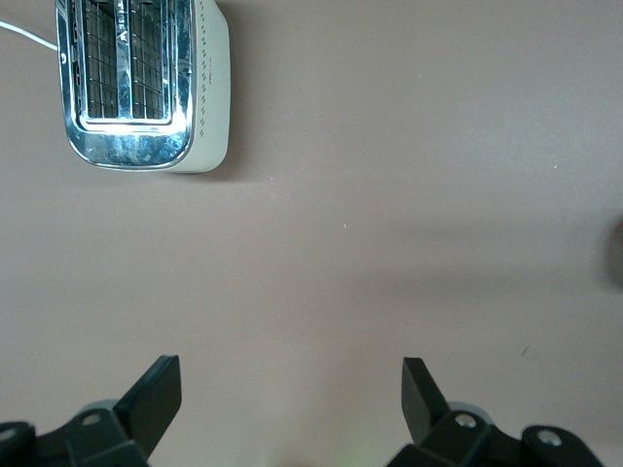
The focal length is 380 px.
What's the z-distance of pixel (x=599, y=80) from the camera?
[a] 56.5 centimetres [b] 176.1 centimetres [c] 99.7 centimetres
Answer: [a]
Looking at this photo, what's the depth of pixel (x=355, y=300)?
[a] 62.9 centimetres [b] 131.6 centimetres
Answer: [a]
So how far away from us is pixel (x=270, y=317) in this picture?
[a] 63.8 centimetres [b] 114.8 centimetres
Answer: [a]
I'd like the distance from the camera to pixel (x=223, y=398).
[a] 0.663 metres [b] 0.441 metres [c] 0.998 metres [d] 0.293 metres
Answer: [a]
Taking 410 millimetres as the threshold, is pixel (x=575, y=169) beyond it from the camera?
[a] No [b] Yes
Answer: [b]
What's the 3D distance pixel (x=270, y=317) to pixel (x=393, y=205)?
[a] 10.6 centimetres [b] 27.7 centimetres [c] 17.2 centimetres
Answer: [b]
